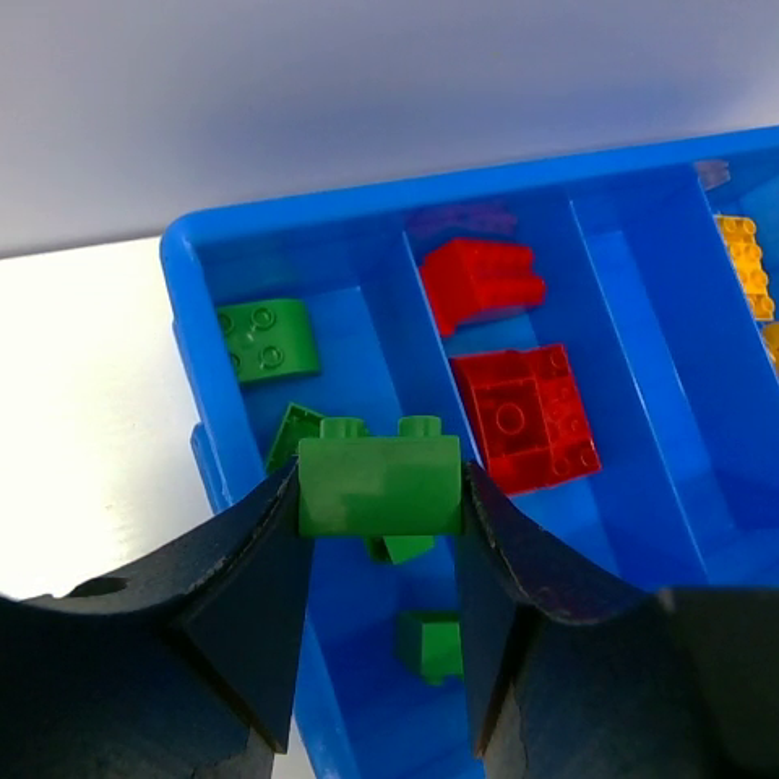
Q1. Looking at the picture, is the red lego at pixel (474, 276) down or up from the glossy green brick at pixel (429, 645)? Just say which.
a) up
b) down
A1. a

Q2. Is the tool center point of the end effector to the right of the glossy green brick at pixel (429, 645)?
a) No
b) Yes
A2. a

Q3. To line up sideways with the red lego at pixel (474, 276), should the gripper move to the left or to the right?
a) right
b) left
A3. a

